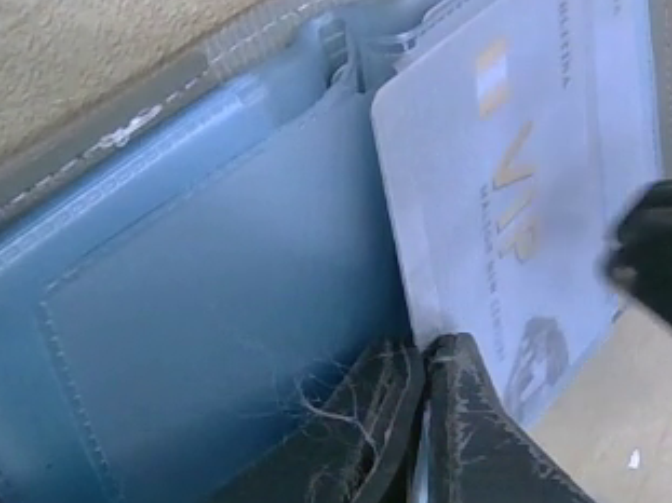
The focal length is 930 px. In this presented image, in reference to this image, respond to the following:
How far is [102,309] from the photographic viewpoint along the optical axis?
114mm

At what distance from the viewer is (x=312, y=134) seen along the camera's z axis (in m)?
0.129

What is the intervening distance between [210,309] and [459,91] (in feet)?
0.158

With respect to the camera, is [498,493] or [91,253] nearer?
[498,493]

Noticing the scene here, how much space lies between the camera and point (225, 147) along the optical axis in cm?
12.1

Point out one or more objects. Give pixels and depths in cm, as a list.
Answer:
- card holder [130, 298]: 11.6 cm
- white credit card [508, 158]: 15.0 cm

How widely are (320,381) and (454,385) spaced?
0.029 m

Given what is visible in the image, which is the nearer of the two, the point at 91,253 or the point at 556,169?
the point at 91,253

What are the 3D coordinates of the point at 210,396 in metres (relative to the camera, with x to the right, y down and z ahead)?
(-0.016, 0.019, 0.127)

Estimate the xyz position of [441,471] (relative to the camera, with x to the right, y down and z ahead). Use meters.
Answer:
(0.010, 0.021, 0.090)

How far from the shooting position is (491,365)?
16.0 cm

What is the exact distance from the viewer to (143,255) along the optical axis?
0.116 m

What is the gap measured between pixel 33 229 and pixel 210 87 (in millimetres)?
29

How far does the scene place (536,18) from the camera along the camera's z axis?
0.486ft

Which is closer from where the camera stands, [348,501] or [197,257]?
[348,501]

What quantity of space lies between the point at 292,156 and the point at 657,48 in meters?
0.098

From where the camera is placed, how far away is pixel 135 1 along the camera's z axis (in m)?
0.114

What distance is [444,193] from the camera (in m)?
0.140
